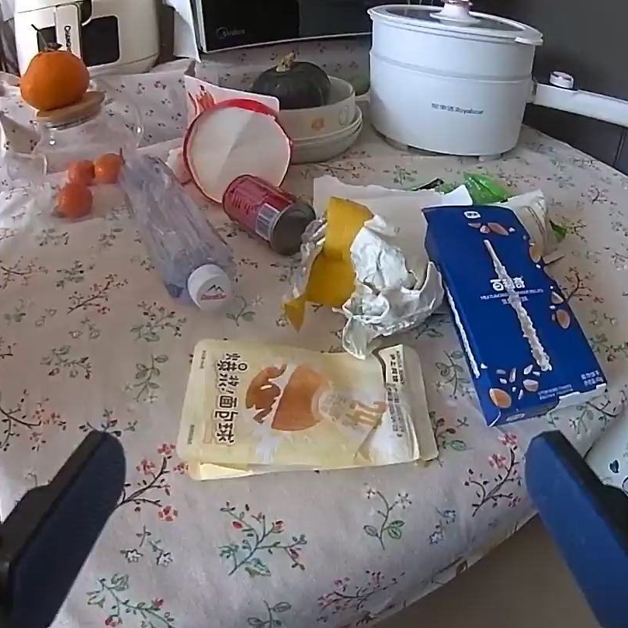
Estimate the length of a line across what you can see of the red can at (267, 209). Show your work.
Physical span: about 4.6 cm
Endpoints: (253, 234), (280, 189)
Apparent span = sqrt((280 - 253)^2 + (234 - 189)^2) = 52 px
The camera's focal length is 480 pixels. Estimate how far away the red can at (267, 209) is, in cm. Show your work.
Depth = focal length * physical span / apparent span = 480 * 4.6 / 52 = 42.5 cm
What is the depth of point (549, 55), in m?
0.724
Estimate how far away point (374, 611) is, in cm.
22.9
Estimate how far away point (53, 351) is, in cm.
33.6
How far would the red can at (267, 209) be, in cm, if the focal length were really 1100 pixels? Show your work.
Depth = focal length * physical span / apparent span = 1100 * 4.6 / 52 = 97.3 cm
